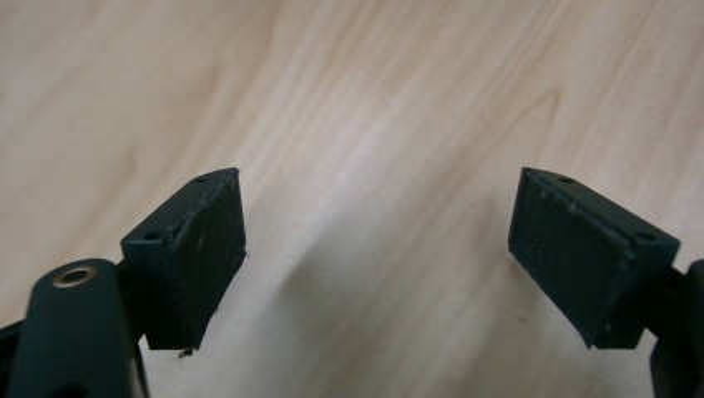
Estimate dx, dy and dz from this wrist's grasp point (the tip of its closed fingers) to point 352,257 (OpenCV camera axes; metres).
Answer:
(-0.010, 0.017, 0.002)

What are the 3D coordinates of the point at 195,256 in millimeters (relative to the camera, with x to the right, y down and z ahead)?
(-33, 12, 76)

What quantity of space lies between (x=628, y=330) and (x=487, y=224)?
0.047m

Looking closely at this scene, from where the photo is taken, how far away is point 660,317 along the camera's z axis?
0.209ft

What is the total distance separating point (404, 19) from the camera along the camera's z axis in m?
0.153

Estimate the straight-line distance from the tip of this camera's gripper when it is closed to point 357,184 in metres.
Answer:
0.016

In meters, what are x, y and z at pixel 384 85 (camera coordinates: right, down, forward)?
(0.012, -0.044, 0.140)

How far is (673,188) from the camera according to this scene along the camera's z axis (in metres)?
0.105

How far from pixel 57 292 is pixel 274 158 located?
82 millimetres

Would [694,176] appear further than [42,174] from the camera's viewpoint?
No

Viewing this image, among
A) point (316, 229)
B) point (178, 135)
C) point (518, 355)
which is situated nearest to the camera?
point (518, 355)

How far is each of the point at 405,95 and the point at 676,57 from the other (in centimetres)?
9.2

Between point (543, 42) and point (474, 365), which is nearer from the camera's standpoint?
point (474, 365)

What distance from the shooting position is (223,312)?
0.114 m

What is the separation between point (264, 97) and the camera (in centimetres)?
14.9

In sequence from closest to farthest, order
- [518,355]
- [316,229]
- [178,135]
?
[518,355], [316,229], [178,135]

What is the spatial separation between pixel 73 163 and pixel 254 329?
113 millimetres

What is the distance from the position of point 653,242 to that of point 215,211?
88 mm

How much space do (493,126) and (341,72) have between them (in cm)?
6.4

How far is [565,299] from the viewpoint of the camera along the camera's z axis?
78mm

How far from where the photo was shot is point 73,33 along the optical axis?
192 millimetres

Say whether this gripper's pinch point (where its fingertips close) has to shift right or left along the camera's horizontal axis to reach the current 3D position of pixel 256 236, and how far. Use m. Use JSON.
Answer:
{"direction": "left", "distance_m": 0.042}

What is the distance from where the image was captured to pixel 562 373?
9.1 cm

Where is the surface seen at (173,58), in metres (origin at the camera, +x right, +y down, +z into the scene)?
(-0.084, -0.066, 0.169)

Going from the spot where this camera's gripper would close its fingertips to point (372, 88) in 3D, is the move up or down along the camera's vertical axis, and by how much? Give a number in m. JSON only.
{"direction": "up", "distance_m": 0.045}

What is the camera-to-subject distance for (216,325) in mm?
112

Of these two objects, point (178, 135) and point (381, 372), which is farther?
point (178, 135)
